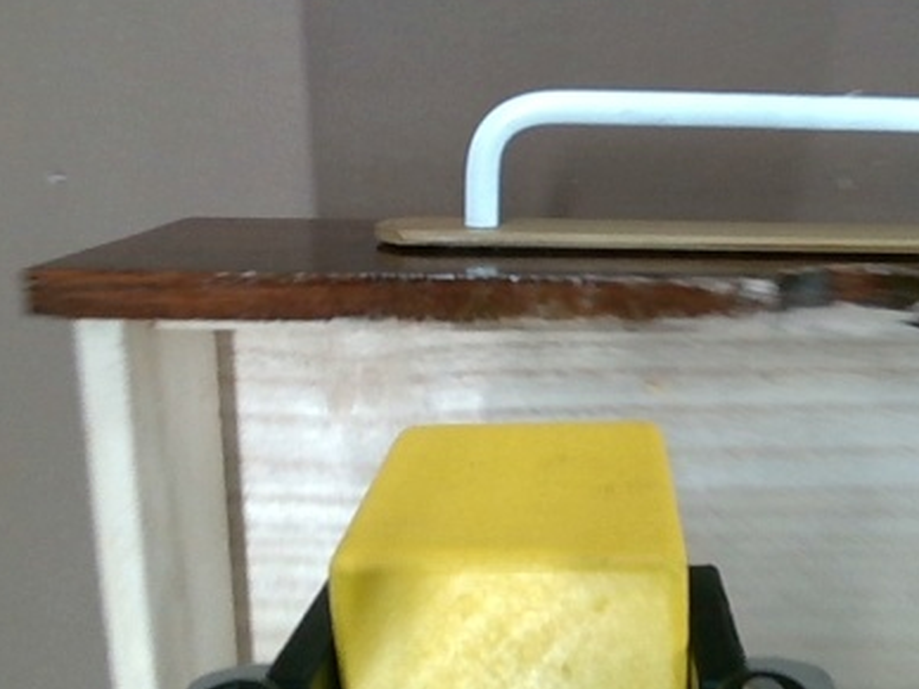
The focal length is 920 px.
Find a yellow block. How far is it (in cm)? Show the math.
Location: (512, 567)
Edge pixels: (338, 636), (686, 630)
Apparent span = sqrt((686 - 338)^2 + (636 - 630)^2) = 348 px
True span: about 5.0 cm
Distance from the camera = focal length * true span / apparent span = 920 * 5.0 / 348 = 13.2 cm
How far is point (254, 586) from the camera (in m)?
0.26
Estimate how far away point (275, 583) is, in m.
0.26
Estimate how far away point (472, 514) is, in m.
0.14
